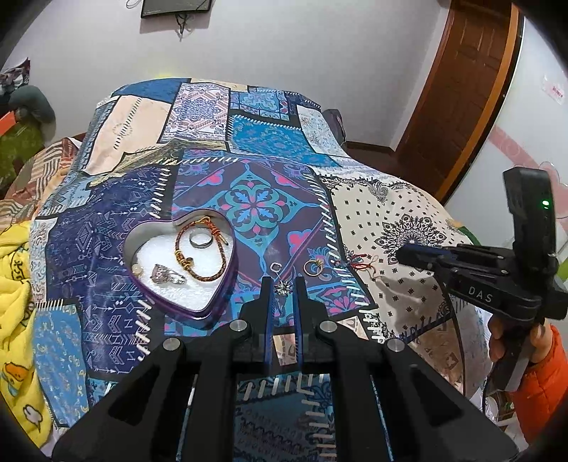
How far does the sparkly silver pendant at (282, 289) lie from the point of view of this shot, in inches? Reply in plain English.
Somewhere near 7.8 inches.
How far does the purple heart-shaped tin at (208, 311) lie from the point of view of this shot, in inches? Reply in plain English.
Somewhere near 5.3 inches.
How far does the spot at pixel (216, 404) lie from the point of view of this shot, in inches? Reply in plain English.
Somewhere near 1.7 inches.
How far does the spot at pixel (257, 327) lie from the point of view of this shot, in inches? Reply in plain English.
Somewhere near 3.2 inches.
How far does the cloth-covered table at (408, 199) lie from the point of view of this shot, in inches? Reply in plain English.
Somewhere near 12.6 inches.
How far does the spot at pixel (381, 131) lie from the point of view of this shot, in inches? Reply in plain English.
Somewhere near 72.6 inches.
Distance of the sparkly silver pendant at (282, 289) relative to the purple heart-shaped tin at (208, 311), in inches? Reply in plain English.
Somewhere around 3.2 inches.
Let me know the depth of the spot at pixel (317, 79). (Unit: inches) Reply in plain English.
Its depth is about 50.7 inches.
